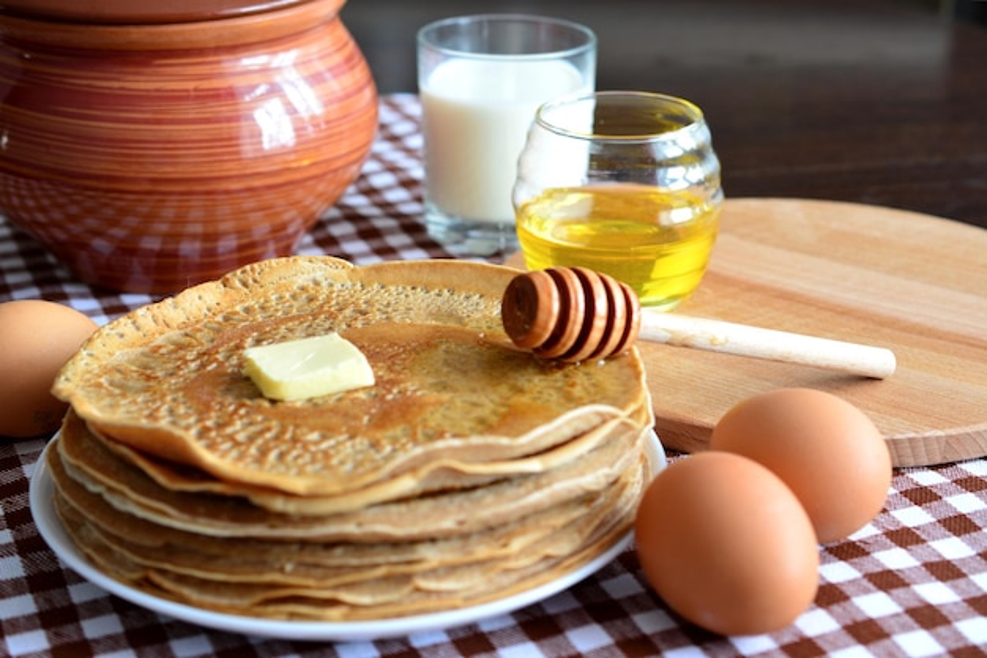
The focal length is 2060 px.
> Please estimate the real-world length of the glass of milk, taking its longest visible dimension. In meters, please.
About 0.099 m.
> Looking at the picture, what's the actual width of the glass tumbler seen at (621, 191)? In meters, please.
About 0.078 m.
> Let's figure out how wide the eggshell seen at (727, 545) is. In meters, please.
About 0.044 m.
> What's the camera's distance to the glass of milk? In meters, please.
About 0.818 m.
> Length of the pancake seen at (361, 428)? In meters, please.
About 0.165 m.
